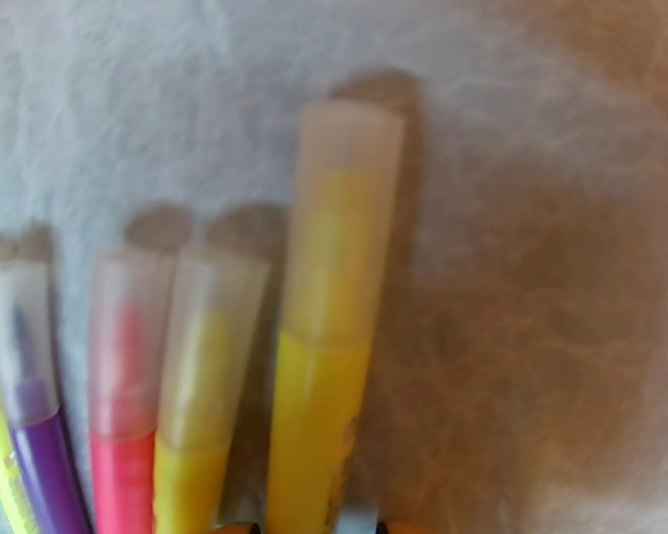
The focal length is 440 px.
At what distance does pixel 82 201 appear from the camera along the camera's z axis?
77mm

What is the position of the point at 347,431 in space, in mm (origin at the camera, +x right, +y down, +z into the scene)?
(3, 27, 70)

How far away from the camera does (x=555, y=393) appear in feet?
0.246

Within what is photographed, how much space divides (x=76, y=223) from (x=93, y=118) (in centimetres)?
2.2

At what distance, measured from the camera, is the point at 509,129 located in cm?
6.7

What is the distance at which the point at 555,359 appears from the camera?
7.4 cm

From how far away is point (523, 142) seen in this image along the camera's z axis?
6.7cm

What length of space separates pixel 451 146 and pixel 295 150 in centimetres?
2.6

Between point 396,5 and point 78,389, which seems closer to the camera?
point 396,5

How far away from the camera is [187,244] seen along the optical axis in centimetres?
7.7

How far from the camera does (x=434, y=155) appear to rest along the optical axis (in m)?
0.070

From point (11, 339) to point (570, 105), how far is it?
125 millimetres

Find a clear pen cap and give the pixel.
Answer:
(343, 214)

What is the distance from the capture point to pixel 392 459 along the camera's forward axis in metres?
0.081

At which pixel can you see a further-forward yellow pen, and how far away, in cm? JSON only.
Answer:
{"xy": [315, 395], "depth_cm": 6.6}

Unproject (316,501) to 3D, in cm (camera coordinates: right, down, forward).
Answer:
(-0.3, 4.2, 7.0)
